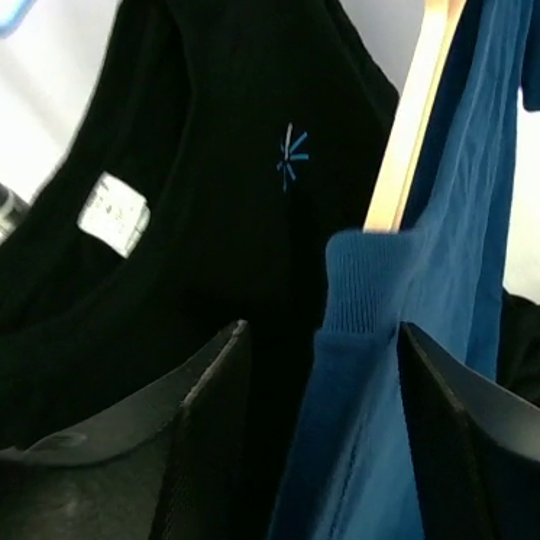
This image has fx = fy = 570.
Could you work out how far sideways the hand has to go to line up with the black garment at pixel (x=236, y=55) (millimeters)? left: 46 mm
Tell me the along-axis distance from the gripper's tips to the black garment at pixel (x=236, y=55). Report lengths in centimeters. about 19.8 cm
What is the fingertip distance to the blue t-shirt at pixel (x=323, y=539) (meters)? about 0.051 m
